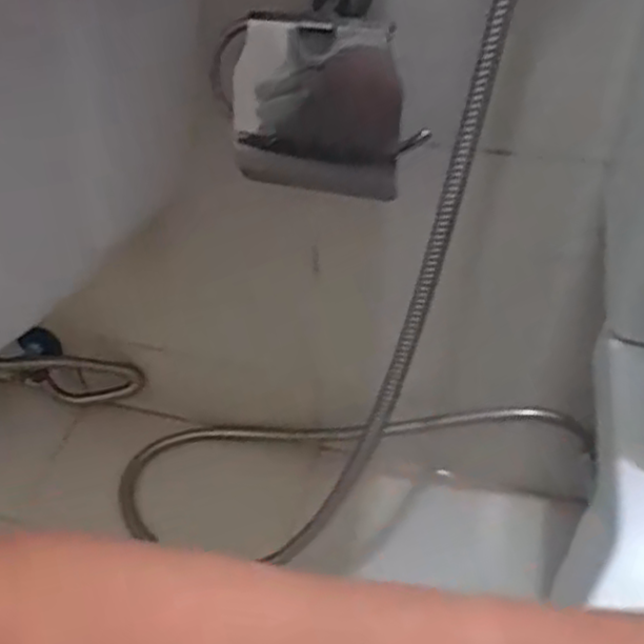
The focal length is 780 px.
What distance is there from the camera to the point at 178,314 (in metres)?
0.816

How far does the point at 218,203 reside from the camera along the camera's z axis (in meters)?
0.657

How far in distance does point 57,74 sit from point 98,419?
0.577 meters

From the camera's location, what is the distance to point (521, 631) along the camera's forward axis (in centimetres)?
23.1

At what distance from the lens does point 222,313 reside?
0.811 meters

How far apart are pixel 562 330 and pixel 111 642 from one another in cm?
52.2

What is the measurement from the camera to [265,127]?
540mm

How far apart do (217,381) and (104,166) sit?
380 mm

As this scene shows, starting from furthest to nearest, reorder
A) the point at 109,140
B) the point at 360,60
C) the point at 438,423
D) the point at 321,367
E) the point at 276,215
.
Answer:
the point at 321,367 → the point at 438,423 → the point at 276,215 → the point at 109,140 → the point at 360,60

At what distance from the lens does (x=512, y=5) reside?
1.512 feet

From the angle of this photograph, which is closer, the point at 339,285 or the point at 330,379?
the point at 339,285

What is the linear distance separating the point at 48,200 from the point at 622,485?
0.438 m

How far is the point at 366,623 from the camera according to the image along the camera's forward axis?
243mm

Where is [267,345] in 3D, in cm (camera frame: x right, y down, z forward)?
(-6.0, 2.6, 84.7)

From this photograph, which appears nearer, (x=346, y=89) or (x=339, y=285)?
(x=346, y=89)

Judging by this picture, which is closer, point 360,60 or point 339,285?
point 360,60

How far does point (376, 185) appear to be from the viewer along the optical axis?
53.9cm

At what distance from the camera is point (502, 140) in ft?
1.822

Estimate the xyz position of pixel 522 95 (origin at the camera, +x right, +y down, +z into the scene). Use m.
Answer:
(0.132, -0.150, 0.524)

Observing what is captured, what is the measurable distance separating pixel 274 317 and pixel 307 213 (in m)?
0.164

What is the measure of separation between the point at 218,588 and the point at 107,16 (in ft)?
1.382

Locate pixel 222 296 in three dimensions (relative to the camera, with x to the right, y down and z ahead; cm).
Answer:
(-10.2, -2.6, 78.9)

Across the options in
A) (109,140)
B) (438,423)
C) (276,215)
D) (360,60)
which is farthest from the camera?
(438,423)
